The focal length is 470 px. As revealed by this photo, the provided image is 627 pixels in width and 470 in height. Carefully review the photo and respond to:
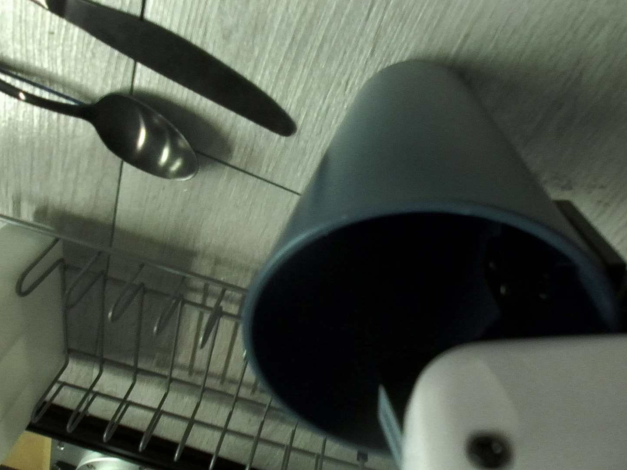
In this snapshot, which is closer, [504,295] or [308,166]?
[504,295]

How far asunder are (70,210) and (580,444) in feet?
1.03

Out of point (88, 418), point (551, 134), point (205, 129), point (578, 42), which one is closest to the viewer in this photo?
point (578, 42)

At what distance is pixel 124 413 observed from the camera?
44.0cm

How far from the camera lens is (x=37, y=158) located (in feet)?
0.95

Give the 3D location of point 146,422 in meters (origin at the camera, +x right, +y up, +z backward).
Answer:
(-0.151, -0.170, -0.442)

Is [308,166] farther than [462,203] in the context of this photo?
Yes

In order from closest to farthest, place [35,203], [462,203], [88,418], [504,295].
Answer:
[462,203] → [504,295] → [35,203] → [88,418]

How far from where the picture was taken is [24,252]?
0.945 feet

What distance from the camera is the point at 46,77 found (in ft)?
0.85

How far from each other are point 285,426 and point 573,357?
1.197 feet

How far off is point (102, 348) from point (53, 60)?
0.716ft

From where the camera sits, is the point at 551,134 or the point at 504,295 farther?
the point at 551,134

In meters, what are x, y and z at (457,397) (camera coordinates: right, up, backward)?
(0.023, -0.026, -0.074)

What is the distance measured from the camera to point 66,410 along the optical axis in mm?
448

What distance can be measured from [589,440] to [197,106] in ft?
0.77

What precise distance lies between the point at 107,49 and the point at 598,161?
0.26 metres

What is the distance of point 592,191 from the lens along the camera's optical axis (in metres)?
0.24

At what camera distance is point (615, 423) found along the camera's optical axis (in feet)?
0.22

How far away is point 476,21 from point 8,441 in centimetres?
37.6

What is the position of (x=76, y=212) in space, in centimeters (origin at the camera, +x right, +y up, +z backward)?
(-14.8, 1.4, -31.0)

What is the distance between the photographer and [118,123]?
0.26m

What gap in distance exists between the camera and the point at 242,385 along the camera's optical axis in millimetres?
388
